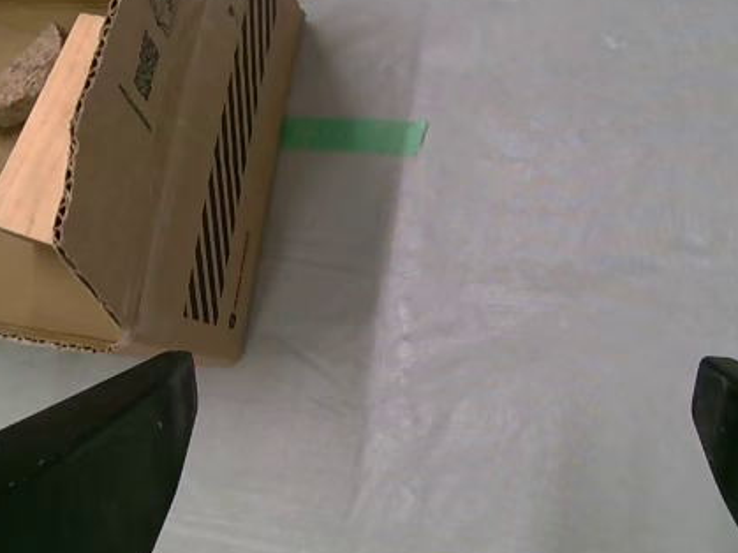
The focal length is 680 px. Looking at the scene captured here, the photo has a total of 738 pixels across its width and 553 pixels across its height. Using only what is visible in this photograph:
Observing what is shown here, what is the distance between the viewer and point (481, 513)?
1.024 ft

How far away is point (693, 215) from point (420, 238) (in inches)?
5.15

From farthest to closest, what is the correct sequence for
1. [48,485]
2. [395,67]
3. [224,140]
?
1. [395,67]
2. [224,140]
3. [48,485]

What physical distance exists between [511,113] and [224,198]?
0.497 feet

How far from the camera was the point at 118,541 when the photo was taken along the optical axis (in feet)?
0.277

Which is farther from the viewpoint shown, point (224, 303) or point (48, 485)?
point (224, 303)

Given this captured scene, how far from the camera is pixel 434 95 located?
355 mm

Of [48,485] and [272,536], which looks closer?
[48,485]

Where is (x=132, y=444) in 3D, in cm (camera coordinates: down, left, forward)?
(2.1, 3.0, 8.6)

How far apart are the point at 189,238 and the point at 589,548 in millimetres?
219

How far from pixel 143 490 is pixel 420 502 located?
24.7 cm

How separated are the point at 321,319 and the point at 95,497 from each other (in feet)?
0.873

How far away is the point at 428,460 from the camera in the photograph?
321mm

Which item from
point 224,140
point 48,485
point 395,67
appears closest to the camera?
point 48,485

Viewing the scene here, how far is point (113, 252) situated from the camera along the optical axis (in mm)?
214

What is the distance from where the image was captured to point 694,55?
0.331 metres

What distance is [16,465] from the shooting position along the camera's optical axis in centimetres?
6.8

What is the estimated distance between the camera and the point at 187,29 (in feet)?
0.794

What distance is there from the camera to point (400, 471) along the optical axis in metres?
0.323

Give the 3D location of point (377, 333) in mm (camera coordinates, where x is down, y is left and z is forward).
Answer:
(28, -4, 337)

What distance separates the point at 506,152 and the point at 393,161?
5.8cm

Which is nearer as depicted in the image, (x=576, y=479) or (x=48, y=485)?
(x=48, y=485)

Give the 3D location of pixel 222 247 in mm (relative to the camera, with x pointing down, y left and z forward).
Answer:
(-13, 66, 309)
